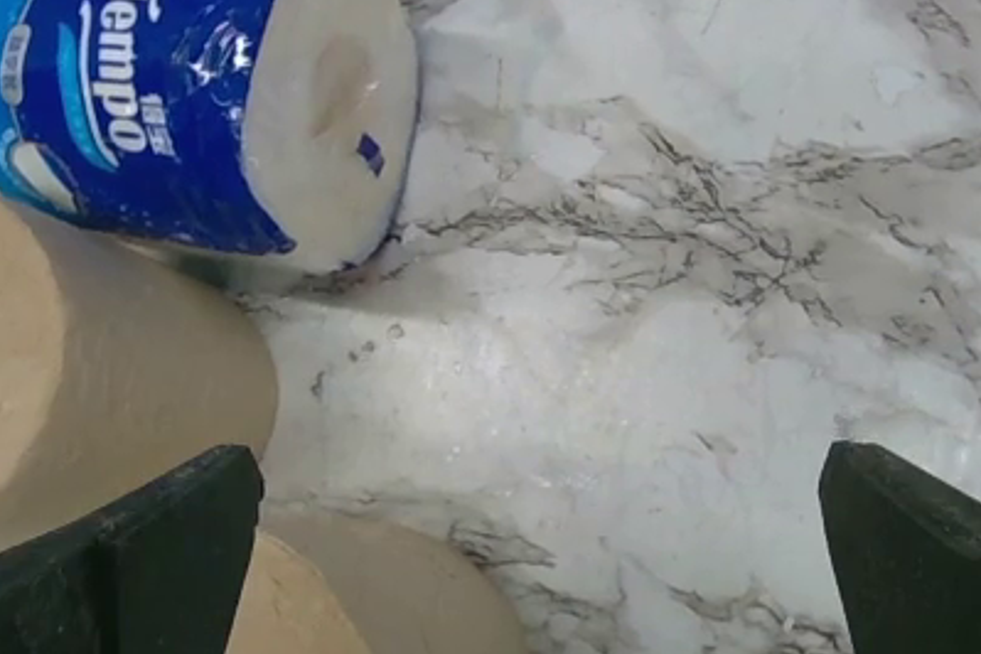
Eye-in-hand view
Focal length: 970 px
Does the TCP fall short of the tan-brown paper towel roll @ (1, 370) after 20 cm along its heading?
No.

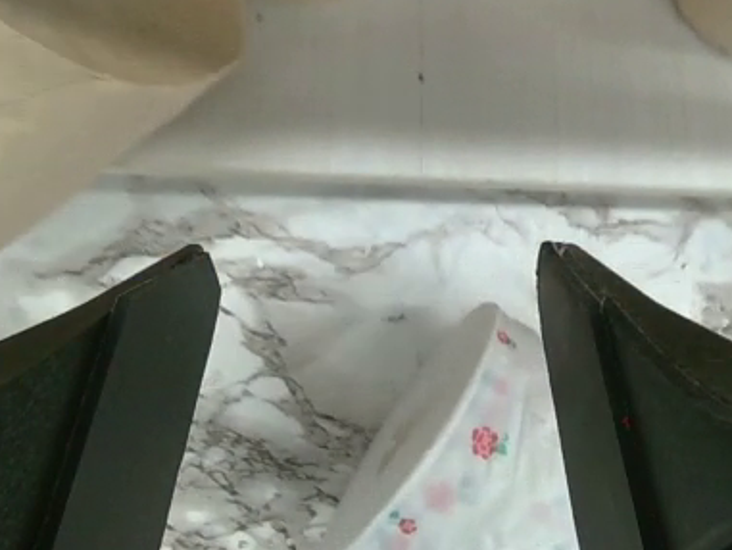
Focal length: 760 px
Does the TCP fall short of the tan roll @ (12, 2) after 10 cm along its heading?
No.

